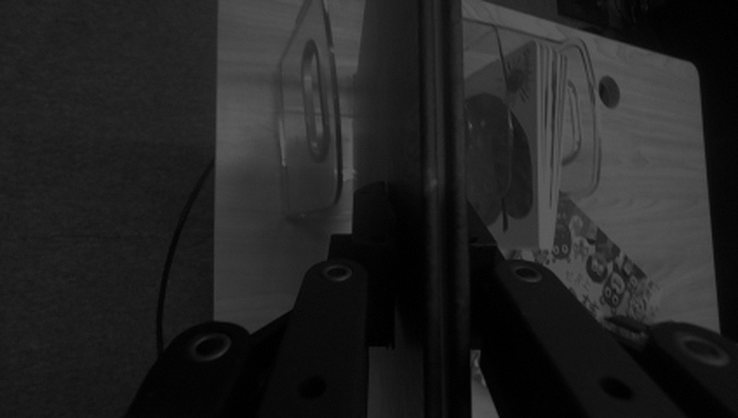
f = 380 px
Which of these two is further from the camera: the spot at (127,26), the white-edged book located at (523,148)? The spot at (127,26)
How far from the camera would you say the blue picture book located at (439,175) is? 0.071 metres
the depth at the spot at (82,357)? 0.799 metres
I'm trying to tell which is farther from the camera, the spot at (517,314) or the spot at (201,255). The spot at (201,255)
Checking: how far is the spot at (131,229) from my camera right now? 0.850 metres
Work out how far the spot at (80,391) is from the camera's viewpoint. 0.795 metres
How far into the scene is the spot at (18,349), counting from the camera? 0.757 metres
